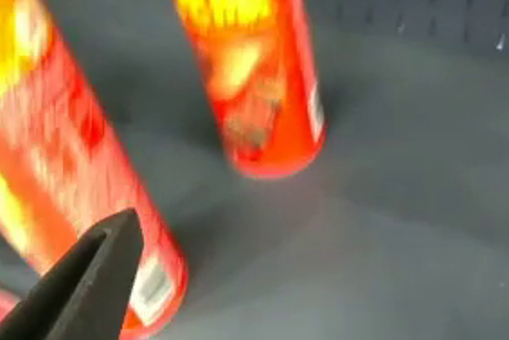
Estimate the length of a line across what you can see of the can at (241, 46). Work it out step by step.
Actual span ≈ 6.0 cm
Opposite edges: (197, 56), (308, 32)
Span in the image = √((308 - 197)² + (56 - 32)²) = 114 px
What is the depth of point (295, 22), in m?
0.300
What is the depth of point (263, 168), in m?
0.368
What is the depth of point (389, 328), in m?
0.305
